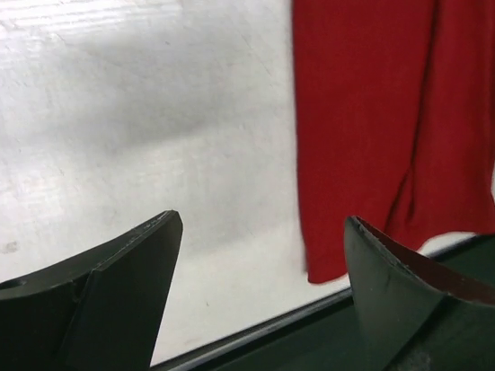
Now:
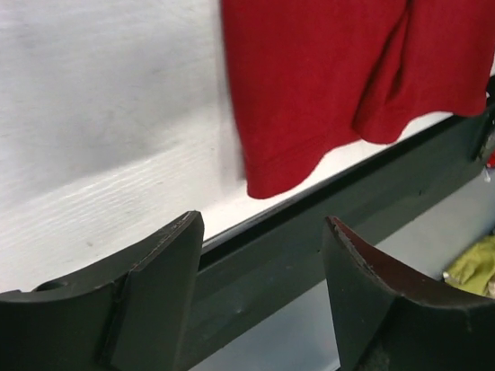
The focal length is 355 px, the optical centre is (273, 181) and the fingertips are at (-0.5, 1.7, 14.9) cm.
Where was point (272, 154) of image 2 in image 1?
[325, 242]
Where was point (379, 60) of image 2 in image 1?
[397, 196]
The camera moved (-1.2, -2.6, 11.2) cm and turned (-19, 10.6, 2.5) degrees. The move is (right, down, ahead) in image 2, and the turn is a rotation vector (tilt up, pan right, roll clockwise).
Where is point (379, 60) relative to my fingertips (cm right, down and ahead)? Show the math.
Same point in image 1: (397, 196)
Lens distortion: small
Without the rotation = (397, 196) rotated by (19, -10.6, -2.5) degrees = (328, 73)
Parallax in x = 328 - 379 = -51 px
Pixels from centre = 328 - 273 = 55 px
Depth = (focal length * move right - pixels from centre * move ahead) / parallax = (355 * (-1.2) - 55 * 11.2) / (-51) = (-426 - 616) / (-51) = -1042 / (-51) = 20.4 cm
Right of the camera = (x - centre x) * depth / focal length = (379 - 273) * 20.4 / 355 = 6.1 cm
Down from the camera = (y - centre y) * depth / focal length = (60 - 181) * 20.4 / 355 = -7.0 cm
Offset = (right, down, depth) - fingertips = (6.1, -7.0, 20.4) - (-0.5, 1.7, 14.9) = (6.6, -8.7, 5.5) cm
Would the fingertips close on that exact spot? no
